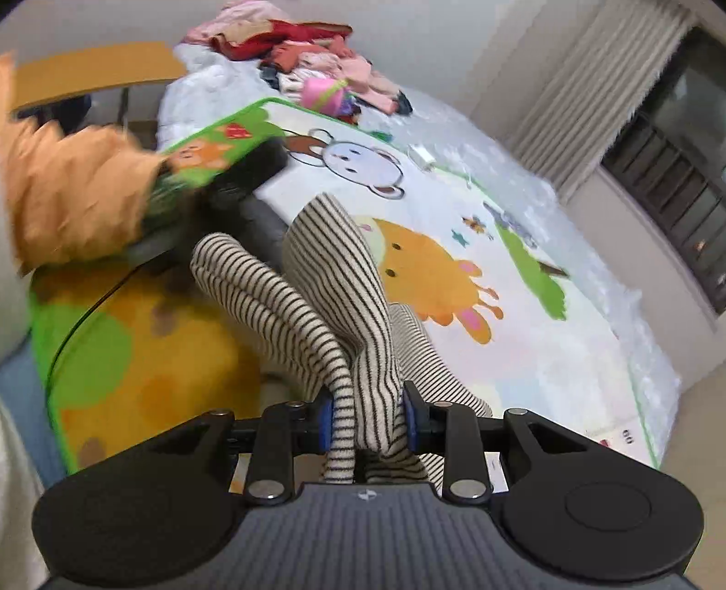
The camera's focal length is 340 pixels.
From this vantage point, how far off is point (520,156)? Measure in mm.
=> Roughly 2103 mm from the viewpoint.
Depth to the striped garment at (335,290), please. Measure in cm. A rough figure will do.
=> It's roughly 12 cm from the lens.
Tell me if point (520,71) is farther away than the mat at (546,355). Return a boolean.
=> True
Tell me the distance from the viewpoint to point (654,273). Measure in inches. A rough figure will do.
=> About 59 in.
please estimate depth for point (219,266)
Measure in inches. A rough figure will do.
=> I'd say 5 in.
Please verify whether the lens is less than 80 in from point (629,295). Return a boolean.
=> True
